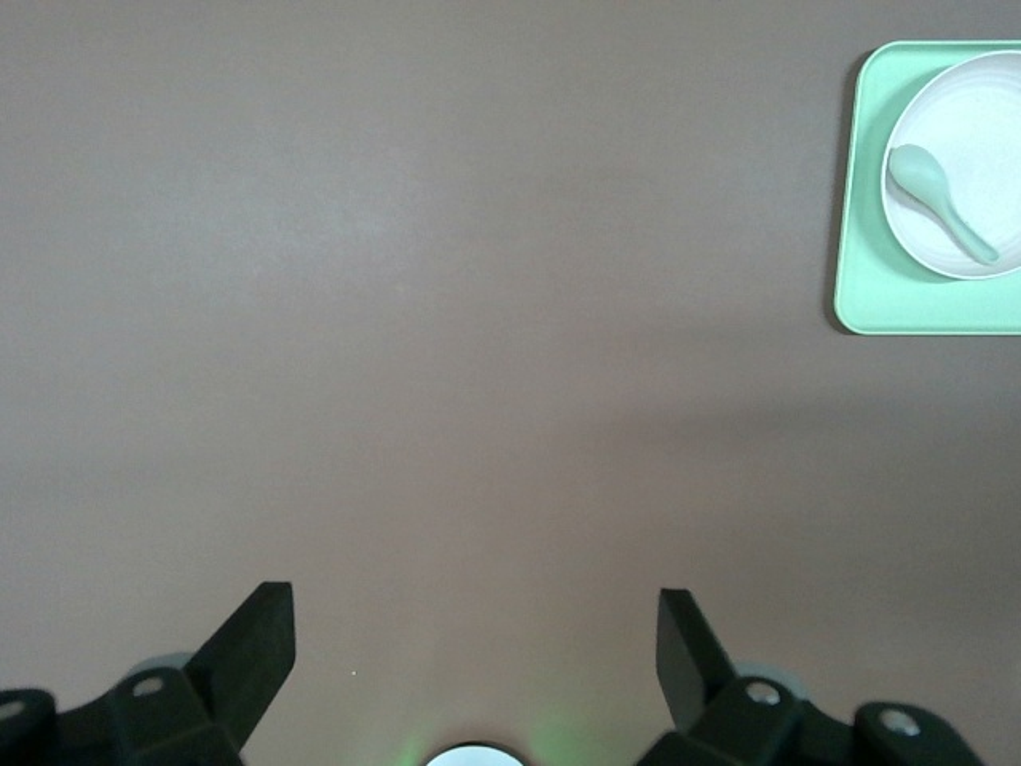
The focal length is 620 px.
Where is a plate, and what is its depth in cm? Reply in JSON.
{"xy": [965, 115], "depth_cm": 56.7}
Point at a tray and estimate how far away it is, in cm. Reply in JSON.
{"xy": [887, 294], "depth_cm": 60.6}
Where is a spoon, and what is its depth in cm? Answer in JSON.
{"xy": [916, 171], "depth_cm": 57.1}
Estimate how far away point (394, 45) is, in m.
0.567
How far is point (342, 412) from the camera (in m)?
0.636
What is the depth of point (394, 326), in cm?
61.8
